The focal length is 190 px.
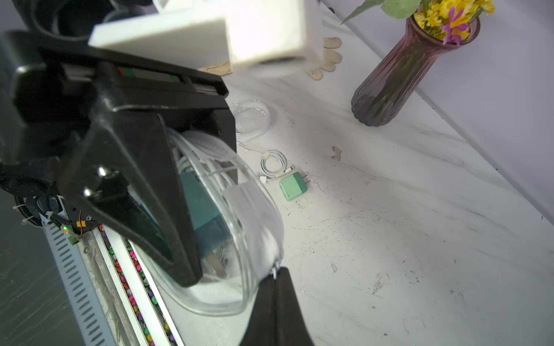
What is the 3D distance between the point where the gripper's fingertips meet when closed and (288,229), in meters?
0.302

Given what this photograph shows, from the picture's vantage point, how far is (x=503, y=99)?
1.303ft

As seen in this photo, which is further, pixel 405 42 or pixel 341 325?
pixel 341 325

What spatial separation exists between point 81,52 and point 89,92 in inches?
0.51

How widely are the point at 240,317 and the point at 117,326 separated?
0.685 ft

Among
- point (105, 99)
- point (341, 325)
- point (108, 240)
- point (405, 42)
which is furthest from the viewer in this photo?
point (108, 240)

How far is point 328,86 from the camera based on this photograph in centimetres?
49.3

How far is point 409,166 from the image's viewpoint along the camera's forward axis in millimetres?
437

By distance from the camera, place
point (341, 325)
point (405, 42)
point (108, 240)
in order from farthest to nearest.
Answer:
point (108, 240) → point (341, 325) → point (405, 42)

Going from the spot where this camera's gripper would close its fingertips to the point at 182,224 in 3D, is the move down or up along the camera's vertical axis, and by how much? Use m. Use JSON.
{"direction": "up", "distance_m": 0.027}

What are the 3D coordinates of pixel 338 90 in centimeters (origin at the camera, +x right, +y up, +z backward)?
(16.4, 18.3, -48.9)

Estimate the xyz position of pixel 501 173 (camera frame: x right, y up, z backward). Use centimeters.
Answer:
(53.2, -1.1, -45.3)

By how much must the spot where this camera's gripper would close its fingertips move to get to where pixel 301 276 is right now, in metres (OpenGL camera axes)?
(0.052, -0.138, -0.270)

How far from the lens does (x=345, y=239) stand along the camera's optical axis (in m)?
0.388

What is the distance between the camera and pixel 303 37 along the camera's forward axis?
5.8 centimetres

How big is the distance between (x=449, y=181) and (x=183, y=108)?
0.551 meters

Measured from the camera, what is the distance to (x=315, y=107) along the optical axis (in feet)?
1.551

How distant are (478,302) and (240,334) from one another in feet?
1.457

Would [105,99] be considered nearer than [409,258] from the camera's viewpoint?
Yes

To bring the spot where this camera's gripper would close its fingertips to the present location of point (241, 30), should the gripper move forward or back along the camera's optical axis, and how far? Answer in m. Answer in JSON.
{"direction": "back", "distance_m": 0.034}

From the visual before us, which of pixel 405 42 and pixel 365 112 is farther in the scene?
pixel 365 112

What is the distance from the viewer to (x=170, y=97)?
9.5 cm

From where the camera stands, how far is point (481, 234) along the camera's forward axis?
1.311 feet

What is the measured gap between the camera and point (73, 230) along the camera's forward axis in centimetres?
36.5

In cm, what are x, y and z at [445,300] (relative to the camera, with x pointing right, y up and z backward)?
(32.1, -22.9, -36.3)

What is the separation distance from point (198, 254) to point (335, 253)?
34.2 cm

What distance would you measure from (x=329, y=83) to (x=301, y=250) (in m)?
0.381
